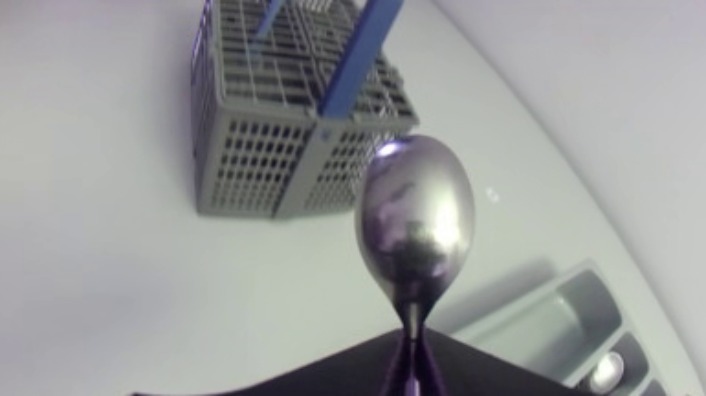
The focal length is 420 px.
the spot at (253, 43) or the spot at (611, 175) in front: The spot at (253, 43).
the spot at (191, 211) range from camera: 0.320 m.
depth to the spot at (653, 275): 0.558 m.
sensor-to-spot at (655, 121) distance: 0.535 m.
camera range to the spot at (237, 241): 0.321 m.
lens-to-spot at (162, 6) distance: 0.471 m.
